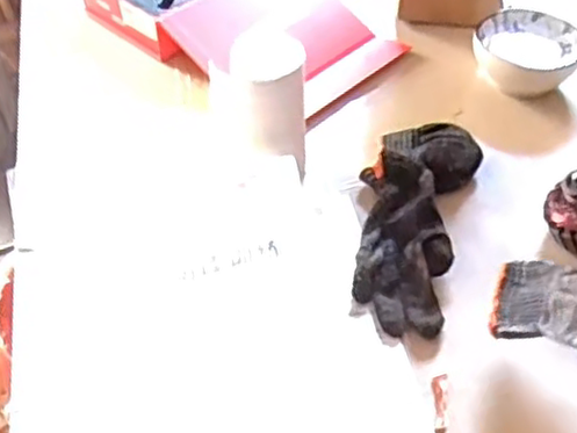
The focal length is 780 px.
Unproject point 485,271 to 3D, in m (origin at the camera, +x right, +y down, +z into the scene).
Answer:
(0.167, 0.046, 0.661)

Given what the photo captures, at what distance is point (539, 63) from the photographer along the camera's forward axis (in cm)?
80.5

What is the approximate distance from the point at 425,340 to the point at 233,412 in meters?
0.158

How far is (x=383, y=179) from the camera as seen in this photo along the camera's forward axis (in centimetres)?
69.6

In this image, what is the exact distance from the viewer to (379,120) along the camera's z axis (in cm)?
79.7

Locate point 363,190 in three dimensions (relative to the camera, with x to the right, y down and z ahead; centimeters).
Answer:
(6.9, -2.3, 71.9)

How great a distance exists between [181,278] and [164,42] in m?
0.282

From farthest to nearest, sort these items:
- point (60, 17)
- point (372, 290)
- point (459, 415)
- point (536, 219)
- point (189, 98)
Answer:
point (60, 17) > point (189, 98) > point (536, 219) > point (372, 290) > point (459, 415)

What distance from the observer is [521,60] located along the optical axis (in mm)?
810

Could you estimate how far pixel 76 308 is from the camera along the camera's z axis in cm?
64.4

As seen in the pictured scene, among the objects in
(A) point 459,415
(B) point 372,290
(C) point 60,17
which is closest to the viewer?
(A) point 459,415

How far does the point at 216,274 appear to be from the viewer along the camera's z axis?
676 millimetres

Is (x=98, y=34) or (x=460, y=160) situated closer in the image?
(x=460, y=160)

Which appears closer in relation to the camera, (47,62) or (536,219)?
(536,219)

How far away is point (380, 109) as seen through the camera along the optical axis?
804 mm

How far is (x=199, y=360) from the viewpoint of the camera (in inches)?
24.42

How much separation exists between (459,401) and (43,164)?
45.2 cm

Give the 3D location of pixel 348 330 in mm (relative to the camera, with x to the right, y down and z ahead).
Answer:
(48, 91, 629)

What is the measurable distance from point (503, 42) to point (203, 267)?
0.406m

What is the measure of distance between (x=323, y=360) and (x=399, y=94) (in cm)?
32.7

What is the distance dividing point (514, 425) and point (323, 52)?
454 millimetres

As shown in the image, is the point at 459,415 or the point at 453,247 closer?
the point at 459,415

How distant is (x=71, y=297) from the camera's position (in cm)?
65.1
